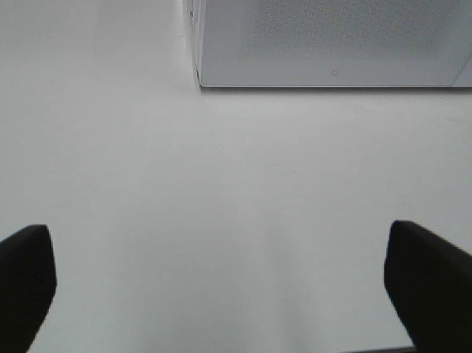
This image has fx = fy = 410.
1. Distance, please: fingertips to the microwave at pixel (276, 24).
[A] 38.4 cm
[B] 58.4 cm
[A]
